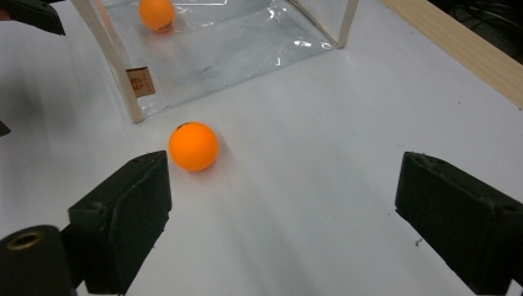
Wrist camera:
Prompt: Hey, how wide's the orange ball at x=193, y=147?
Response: roughly 3.9 cm

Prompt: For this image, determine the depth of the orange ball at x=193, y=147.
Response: roughly 20.3 cm

